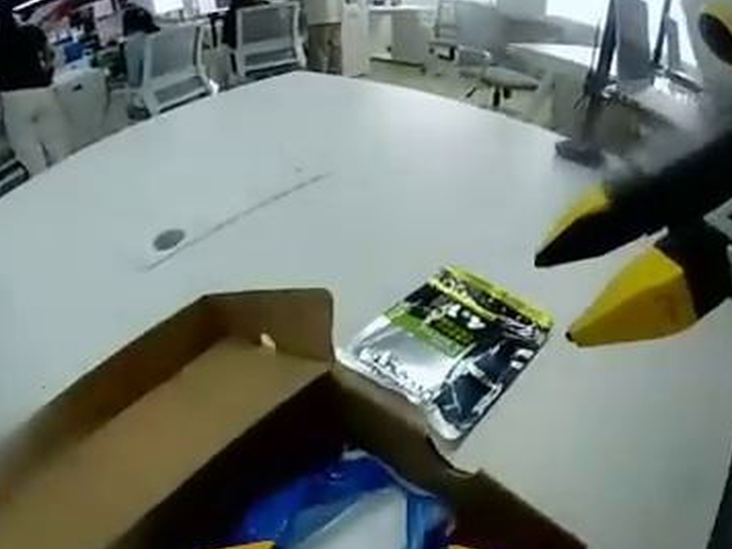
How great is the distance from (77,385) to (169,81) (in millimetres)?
2531

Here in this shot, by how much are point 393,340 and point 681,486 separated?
10.32 inches

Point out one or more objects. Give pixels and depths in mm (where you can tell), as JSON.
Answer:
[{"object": "open cardboard shoe box", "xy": [75, 492]}, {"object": "packet", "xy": [455, 344], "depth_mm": 339}]

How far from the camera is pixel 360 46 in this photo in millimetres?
3663

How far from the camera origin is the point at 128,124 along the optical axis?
2.399 meters

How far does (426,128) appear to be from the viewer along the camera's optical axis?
0.734 m

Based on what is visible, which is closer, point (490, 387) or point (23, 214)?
point (490, 387)

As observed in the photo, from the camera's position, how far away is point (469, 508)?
7.02 inches

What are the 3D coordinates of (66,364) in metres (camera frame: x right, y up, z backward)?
(-0.280, -0.072, -0.330)

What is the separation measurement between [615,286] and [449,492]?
12.2cm

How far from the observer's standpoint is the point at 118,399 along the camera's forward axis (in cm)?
27.2

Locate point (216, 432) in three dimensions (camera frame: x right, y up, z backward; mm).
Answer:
(-72, -74, -190)

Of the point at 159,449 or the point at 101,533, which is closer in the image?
the point at 101,533

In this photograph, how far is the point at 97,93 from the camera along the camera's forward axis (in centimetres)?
224.6

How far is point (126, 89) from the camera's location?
7.317 feet

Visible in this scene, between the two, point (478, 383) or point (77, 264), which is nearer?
point (478, 383)

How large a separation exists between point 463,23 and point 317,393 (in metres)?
4.428

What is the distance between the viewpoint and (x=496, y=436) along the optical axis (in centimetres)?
27.7
